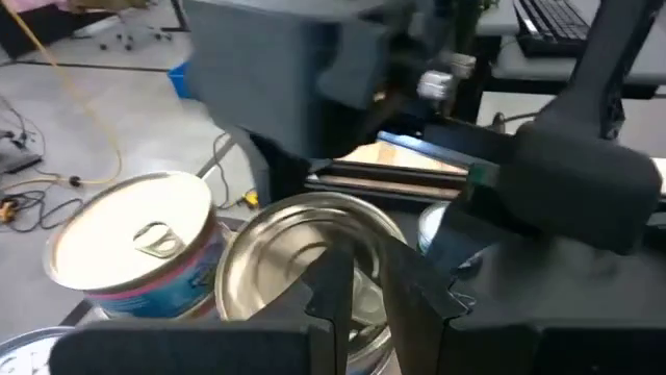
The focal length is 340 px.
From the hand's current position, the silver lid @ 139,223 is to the left.
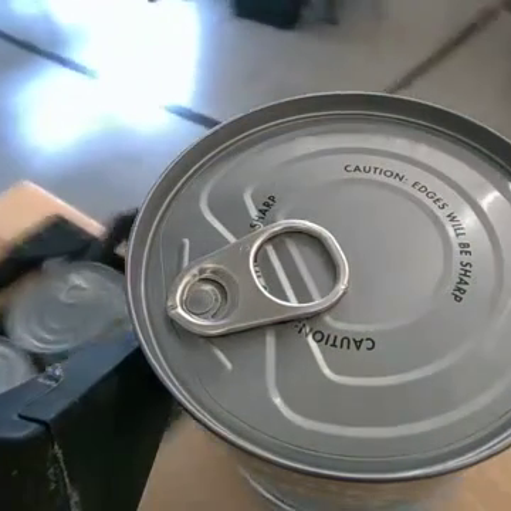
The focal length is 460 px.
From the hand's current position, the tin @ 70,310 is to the left.
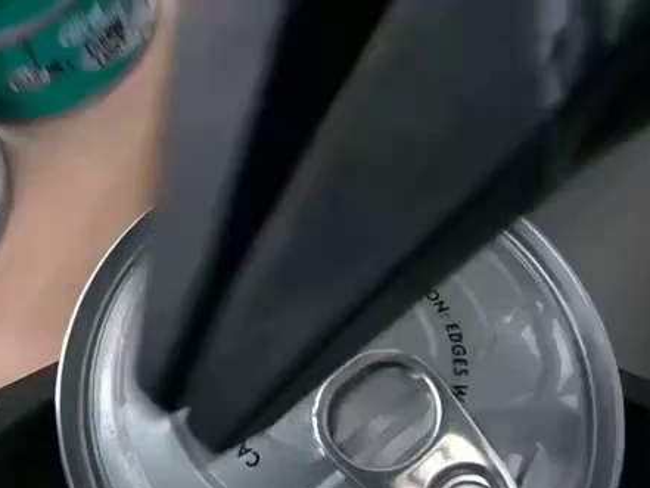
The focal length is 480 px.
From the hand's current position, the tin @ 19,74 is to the left.
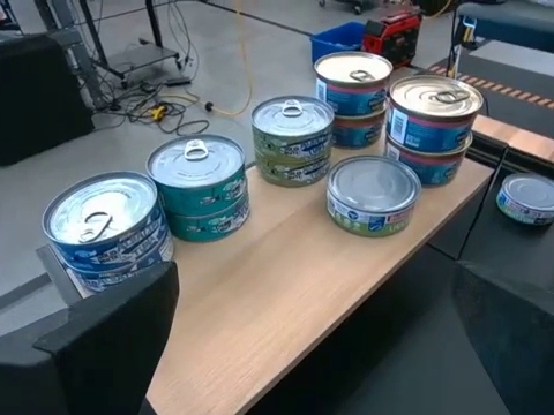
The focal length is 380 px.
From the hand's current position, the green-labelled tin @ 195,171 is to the left.
